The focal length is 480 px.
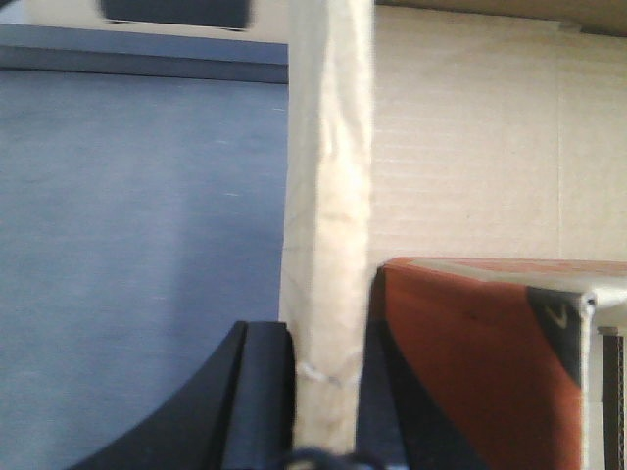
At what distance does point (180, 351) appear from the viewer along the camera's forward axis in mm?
507

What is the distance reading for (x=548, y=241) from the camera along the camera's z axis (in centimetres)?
27.6

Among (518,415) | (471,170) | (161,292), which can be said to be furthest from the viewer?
(161,292)

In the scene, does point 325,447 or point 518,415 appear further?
point 518,415

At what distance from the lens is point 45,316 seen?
1.652ft

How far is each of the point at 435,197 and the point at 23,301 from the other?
45.4 cm

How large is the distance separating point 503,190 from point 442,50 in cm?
8.5

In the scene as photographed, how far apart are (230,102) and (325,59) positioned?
700mm

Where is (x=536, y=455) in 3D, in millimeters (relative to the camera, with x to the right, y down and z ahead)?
(55, 57, 115)

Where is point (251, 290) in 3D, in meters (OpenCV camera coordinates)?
(-0.060, 0.091, 0.571)

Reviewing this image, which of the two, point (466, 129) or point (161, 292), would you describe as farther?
point (161, 292)

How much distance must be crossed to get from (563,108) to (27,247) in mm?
552

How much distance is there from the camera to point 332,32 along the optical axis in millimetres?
88

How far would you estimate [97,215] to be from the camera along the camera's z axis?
605mm

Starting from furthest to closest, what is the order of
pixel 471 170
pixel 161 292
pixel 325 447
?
pixel 161 292 → pixel 471 170 → pixel 325 447

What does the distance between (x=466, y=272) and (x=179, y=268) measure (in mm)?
472

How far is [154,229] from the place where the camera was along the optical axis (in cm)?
60.3

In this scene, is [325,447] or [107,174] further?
[107,174]

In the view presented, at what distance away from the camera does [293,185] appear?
12.2 cm

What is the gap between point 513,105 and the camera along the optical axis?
0.900 feet

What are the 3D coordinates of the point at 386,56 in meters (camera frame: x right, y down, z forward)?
(0.047, -0.087, 0.267)

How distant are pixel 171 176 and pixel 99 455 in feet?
2.060

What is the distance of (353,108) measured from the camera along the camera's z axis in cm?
8.7
